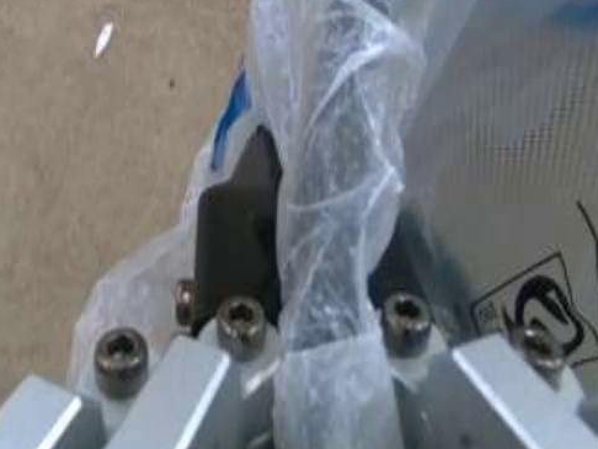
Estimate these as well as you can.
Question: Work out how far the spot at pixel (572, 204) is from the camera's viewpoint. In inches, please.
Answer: The estimated depth of the spot at pixel (572, 204) from the camera is 9 in.

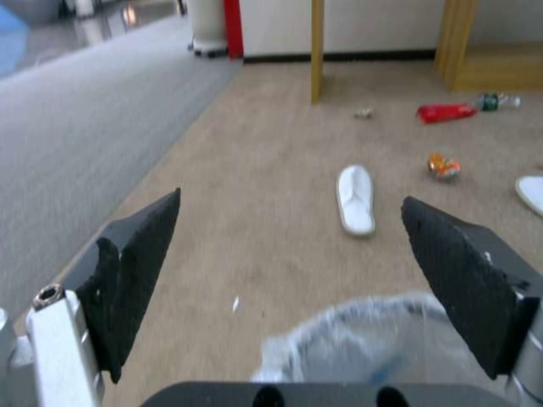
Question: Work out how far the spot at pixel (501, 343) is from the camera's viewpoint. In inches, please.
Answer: The estimated depth of the spot at pixel (501, 343) from the camera is 3 in.

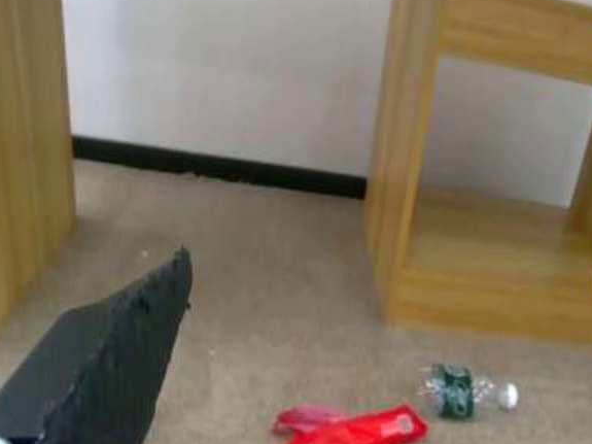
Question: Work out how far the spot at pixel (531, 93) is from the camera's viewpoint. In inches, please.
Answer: The estimated depth of the spot at pixel (531, 93) from the camera is 51 in.

